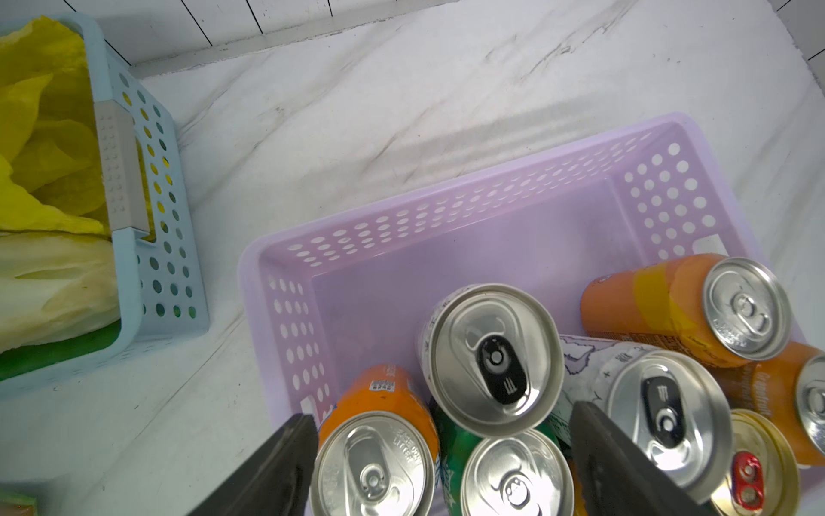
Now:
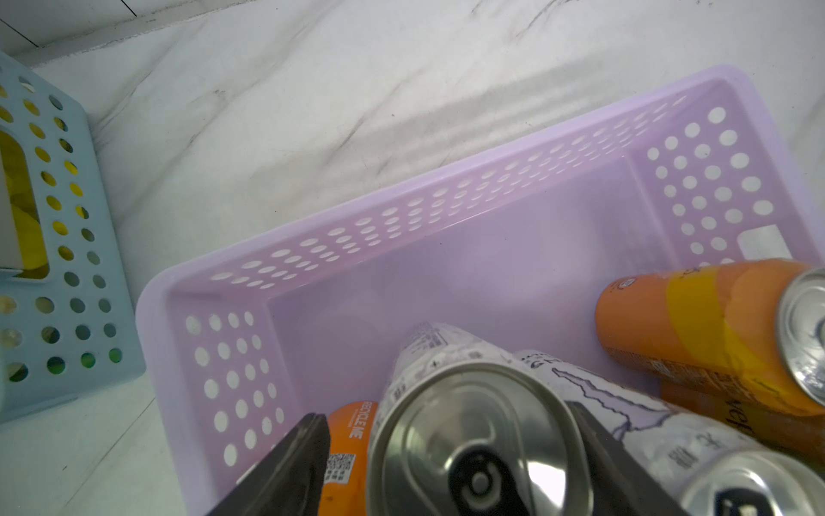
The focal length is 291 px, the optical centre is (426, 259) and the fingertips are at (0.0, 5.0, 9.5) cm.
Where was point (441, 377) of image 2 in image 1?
[472, 294]
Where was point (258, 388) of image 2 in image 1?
[309, 342]
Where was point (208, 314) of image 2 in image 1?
[278, 277]
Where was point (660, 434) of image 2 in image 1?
[613, 349]
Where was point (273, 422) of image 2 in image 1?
[318, 372]
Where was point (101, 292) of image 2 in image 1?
[183, 261]
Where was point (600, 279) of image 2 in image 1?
[585, 277]
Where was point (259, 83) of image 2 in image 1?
[312, 104]
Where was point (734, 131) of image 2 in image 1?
[686, 162]
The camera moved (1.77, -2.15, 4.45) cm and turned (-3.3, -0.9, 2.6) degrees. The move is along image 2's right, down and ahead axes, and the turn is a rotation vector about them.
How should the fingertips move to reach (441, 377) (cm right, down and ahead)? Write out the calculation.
Match in image 1: (472, 294)
Lens distortion: small
With the camera's turn undone = (472, 294) rotated by (3.3, 0.9, -2.6) degrees = (478, 275)
Shift in y = 275 - 377 = -102 px
Pixels from centre = 275 - 259 = 16 px
Depth = (focal length × move down - pixels from centre × move ahead) / shift = (291 × (-2.15) - 16 × 4.45) / (-102) = (-625.65 - 71.2) / (-102) = -696.85 / (-102) = 6.8 cm
Right of the camera ≈ 0.3 cm
Down from the camera ≈ 2.6 cm
Offset = (right, down, depth) - fingertips = (0.3, 2.6, 6.8) - (0.0, 5.0, 9.5) = (0.3, -2.4, -2.7) cm
Would the fingertips close on that exact spot? no
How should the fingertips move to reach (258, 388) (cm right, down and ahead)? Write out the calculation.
Match in image 1: (309, 342)
Lens distortion: small
With the camera's turn undone = (309, 342) rotated by (3.3, 0.9, -2.6) degrees = (319, 329)
Shift in x = 319 - 258 = 61 px
Pixels from centre = 319 - 426 = -107 px
Depth = (focal length × move right - pixels from centre × move ahead) / shift = (291 × 1.77 - (-107) × 4.45) / 61 = (515.07 - (-476.15)) / 61 = 991.22 / 61 = 16.2 cm
Right of the camera ≈ -9.4 cm
Down from the camera ≈ 6.7 cm
Offset = (right, down, depth) - fingertips = (-9.4, 6.7, 16.2) - (0.0, 5.0, 9.5) = (-9.4, 1.7, 6.7) cm
Would the fingertips close on that exact spot? no
